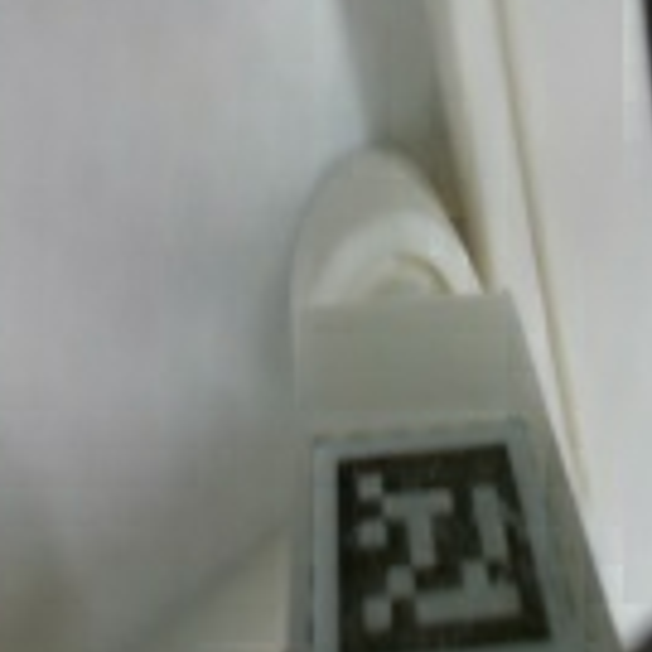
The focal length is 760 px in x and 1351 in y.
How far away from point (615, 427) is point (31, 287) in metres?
0.11

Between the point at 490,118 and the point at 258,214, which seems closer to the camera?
the point at 490,118

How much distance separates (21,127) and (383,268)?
66mm

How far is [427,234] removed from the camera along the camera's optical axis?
121 millimetres

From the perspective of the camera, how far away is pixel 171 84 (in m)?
0.14

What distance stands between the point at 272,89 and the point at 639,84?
64mm

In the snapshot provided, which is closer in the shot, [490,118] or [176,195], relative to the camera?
[490,118]

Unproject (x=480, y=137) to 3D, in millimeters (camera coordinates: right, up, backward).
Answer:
(24, 17, -119)

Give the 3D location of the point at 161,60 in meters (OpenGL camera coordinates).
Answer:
(-0.029, 0.026, -0.138)

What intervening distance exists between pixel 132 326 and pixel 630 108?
91mm

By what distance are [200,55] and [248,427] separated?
4.1cm

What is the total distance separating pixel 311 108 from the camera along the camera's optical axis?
142 mm

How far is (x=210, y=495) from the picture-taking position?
15.4 cm

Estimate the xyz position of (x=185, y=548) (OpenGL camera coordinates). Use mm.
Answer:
(-28, -25, -156)

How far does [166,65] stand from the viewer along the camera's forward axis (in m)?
0.14

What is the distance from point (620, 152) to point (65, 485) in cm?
10.7

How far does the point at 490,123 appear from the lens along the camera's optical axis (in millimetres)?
118

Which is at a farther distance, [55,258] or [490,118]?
[55,258]

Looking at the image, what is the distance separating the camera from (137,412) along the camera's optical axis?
150 millimetres

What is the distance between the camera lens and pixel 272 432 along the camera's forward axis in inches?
6.02

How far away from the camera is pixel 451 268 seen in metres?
0.12
